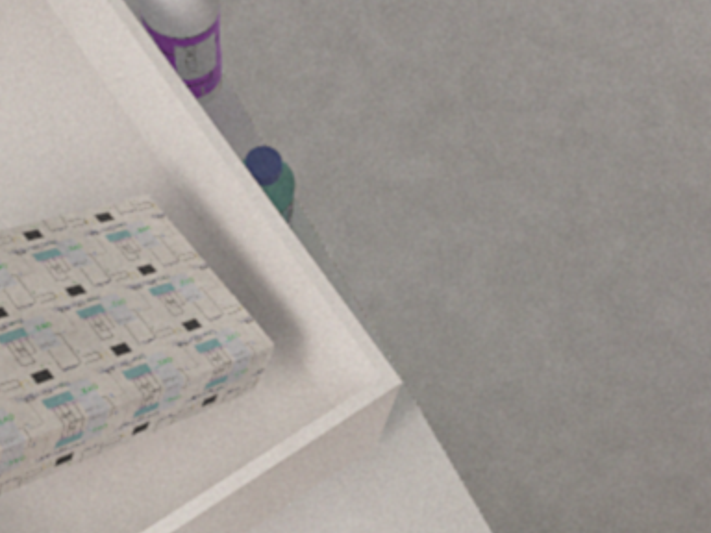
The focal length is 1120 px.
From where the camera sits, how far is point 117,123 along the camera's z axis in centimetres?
102.7

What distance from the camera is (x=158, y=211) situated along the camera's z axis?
90.3 cm

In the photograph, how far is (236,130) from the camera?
1.04 m

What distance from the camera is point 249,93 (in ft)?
7.07

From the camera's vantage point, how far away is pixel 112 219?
0.88 m

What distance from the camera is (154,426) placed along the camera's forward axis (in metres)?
0.81

